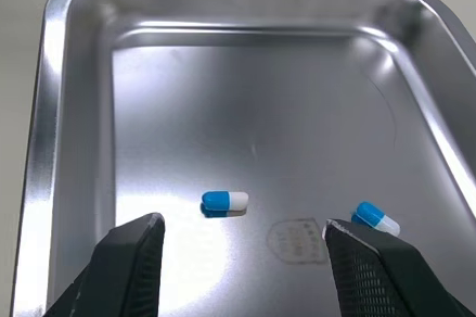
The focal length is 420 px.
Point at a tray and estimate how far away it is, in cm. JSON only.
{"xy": [317, 92], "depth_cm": 20.9}
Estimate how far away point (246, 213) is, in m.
0.167
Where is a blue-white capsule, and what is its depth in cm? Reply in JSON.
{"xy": [368, 215], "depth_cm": 16.8}
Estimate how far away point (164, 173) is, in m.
0.173
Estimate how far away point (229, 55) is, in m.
0.215
